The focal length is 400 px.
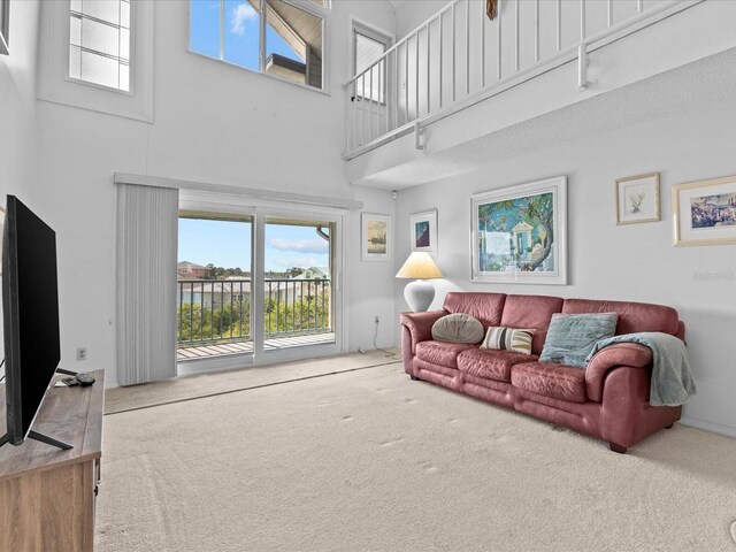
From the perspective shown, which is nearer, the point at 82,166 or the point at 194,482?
the point at 194,482

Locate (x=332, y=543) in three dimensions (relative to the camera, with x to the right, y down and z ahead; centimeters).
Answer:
(-14, 105, 157)

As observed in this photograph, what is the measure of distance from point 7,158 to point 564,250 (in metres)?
4.07

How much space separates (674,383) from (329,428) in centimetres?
210

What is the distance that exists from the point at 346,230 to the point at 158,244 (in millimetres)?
2190

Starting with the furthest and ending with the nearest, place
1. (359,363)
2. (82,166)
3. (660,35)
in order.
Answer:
(359,363)
(82,166)
(660,35)

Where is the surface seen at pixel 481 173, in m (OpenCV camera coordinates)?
(1.23, -1.12, 4.35)

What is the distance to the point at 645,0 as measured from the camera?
313cm

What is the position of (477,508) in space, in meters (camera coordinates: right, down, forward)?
(0.49, 1.04, 1.79)

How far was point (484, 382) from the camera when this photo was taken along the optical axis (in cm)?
313

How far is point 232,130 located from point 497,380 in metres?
3.58

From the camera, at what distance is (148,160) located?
12.5 feet

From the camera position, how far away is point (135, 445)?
2.43m

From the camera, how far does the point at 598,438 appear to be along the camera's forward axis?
2.52 m

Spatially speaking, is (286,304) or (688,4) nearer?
(688,4)

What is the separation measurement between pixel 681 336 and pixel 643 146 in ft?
4.74

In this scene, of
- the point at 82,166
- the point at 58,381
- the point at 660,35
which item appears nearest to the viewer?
the point at 58,381

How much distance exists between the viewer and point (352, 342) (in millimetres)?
5188

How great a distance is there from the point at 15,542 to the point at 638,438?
9.42ft

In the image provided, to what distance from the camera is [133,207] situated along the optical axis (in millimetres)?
3666

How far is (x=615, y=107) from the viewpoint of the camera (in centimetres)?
275

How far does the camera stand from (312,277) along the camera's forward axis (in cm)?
507
